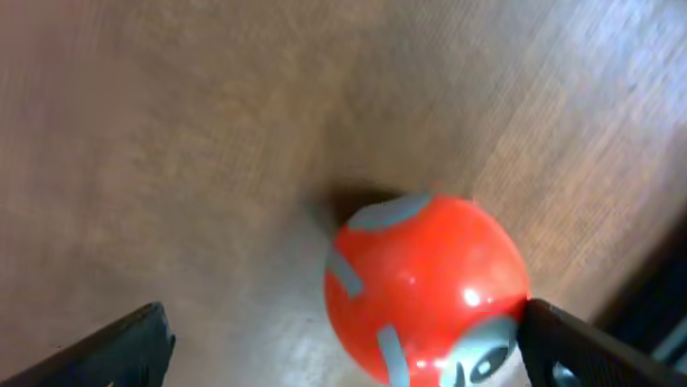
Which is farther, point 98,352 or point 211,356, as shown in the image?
point 211,356

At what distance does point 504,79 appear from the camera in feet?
0.376

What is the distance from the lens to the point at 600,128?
122mm

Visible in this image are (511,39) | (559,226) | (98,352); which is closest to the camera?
(98,352)

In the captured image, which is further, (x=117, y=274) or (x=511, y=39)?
(x=117, y=274)

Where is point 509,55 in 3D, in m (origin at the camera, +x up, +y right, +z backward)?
(0.043, 0.052, -0.112)

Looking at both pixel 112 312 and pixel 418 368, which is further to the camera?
pixel 112 312

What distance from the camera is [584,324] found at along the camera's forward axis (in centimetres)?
7.6

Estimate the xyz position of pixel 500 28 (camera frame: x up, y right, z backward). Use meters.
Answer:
(0.050, 0.048, -0.109)

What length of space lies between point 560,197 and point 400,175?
0.061m

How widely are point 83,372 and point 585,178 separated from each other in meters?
0.153

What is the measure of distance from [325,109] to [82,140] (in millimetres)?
79

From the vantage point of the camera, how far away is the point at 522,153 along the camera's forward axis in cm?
12.4

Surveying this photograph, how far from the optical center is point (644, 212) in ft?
0.442

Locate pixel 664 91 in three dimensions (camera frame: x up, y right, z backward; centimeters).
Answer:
(3.4, 10.6, -11.8)

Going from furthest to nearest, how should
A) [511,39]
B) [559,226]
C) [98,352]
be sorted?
[559,226]
[511,39]
[98,352]

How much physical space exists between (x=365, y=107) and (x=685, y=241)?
13.8cm

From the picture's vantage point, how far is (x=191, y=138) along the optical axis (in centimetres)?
11.9

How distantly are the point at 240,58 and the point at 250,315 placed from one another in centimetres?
9.7

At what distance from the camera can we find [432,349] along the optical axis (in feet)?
0.276

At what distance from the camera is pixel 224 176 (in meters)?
0.124

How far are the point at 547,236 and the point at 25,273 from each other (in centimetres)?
19.7

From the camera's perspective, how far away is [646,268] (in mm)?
145
